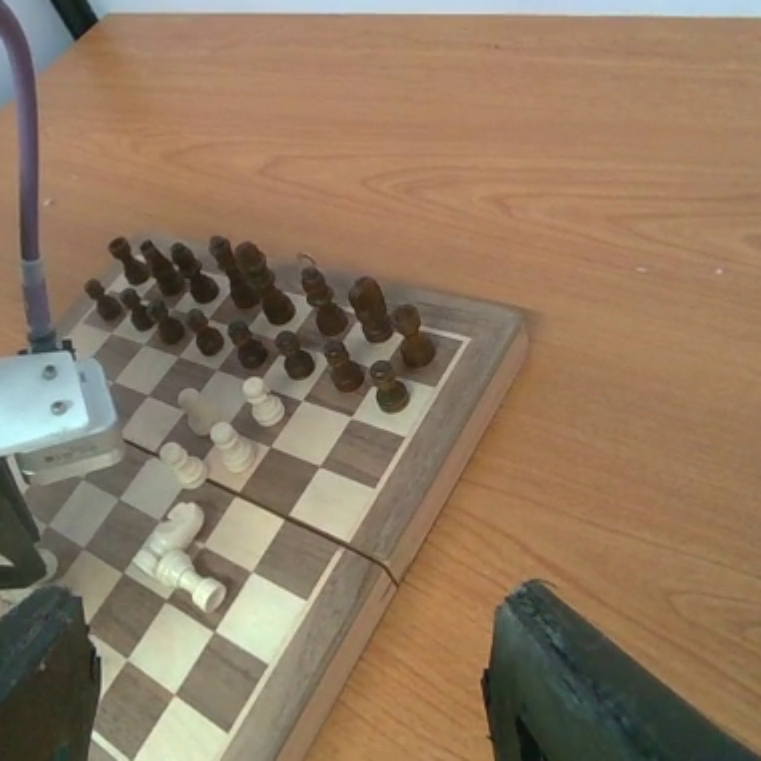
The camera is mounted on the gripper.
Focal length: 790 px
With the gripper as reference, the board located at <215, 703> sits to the left.
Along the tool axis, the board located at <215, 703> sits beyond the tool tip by 15.0 cm.
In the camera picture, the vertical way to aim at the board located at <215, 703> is down.
